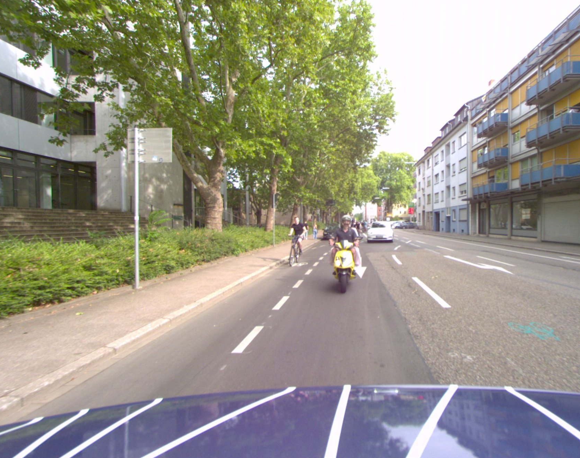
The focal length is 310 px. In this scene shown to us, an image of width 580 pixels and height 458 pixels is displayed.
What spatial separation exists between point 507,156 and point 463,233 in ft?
40.7

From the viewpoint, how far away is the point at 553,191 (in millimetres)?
16870

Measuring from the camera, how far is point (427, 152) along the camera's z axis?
53.8m

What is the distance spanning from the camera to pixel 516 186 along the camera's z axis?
21.2m

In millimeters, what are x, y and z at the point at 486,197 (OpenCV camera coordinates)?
(17909, -2812, 25607)

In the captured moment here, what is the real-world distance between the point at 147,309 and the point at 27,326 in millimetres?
1589

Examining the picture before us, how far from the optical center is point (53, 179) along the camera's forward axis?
24.4 meters

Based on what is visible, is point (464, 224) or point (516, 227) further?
point (464, 224)

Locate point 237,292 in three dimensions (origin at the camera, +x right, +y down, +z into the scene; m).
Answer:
(-1.20, 1.59, 8.23)

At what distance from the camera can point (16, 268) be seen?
6099 millimetres

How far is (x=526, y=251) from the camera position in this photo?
15.2m

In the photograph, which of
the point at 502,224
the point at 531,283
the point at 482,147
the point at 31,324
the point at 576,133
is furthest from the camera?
the point at 482,147

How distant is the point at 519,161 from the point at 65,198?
3254 centimetres

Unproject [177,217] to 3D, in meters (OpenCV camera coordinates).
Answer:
(-7.87, -0.86, 25.11)

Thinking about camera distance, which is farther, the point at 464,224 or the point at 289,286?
the point at 464,224

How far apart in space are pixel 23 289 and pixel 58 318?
0.71m

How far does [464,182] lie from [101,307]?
34510 mm

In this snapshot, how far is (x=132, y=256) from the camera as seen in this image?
7.48 metres

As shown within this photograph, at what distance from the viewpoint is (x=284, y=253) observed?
17.0 m

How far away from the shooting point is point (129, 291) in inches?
308

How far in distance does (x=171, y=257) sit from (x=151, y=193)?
46.8 ft

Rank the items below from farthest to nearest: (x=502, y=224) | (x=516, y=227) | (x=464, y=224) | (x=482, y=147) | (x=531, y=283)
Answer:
(x=464, y=224) > (x=482, y=147) > (x=502, y=224) > (x=516, y=227) > (x=531, y=283)
